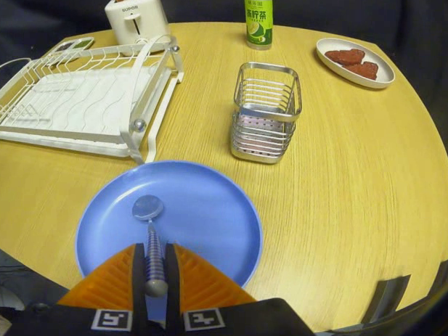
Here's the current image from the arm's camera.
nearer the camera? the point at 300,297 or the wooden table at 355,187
The point at 300,297.
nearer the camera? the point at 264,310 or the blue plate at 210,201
The point at 264,310.
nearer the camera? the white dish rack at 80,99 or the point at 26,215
The point at 26,215.
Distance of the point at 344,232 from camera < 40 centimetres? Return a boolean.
True
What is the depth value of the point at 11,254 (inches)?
8.1 inches.
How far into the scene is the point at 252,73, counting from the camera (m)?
0.413 metres.
